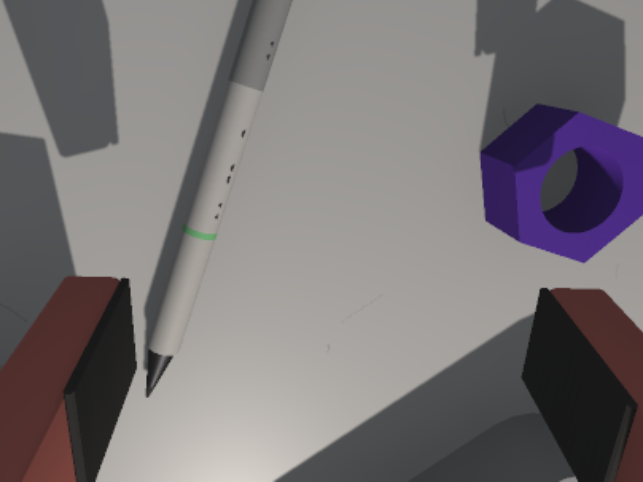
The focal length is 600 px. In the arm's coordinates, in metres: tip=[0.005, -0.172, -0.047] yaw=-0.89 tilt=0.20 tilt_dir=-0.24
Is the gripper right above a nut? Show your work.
Nut: pixel (592, 191)
Going straight down, the gripper lands at: (298, 262)
Error right in the image ~ 0.073 m
Error up in the image ~ 0.019 m
Image right, in the arm's axes = (cos(yaw), sin(yaw)) = (cos(-0.89), sin(-0.89)) = (0.629, -0.777)
Image up, in the arm's axes = (-sin(yaw), cos(yaw)) = (0.777, 0.629)
Move = error right * image right + error up * image up = 0.073 * (0.629, -0.777) + 0.019 * (0.777, 0.629) = (0.061, -0.045) m
Target = tip + move = (0.005, -0.172) + (0.061, -0.045) = (0.066, -0.217) m
Distance to move = sqrt(0.061**2 + (-0.045)**2) = 0.076 m
Lined up (within 0.02 m)? 0.076 >= 0.02, so no
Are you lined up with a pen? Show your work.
Pen: pixel (229, 134)
Going straight down, the gripper lands at: (298, 262)
Error right in the image ~ -0.018 m
Error up in the image ~ 0.034 m
Image right, in the arm's axes = (cos(yaw), sin(yaw)) = (cos(-0.89), sin(-0.89)) = (0.629, -0.777)
Image up, in the arm's axes = (-sin(yaw), cos(yaw)) = (0.777, 0.629)
Move = error right * image right + error up * image up = -0.018 * (0.629, -0.777) + 0.034 * (0.777, 0.629) = (0.015, 0.035) m
Target = tip + move = (0.005, -0.172) + (0.015, 0.035) = (0.020, -0.137) m
Distance to move = sqrt(0.015**2 + 0.035**2) = 0.038 m
Lined up (within 0.02 m)? 0.038 >= 0.02, so no
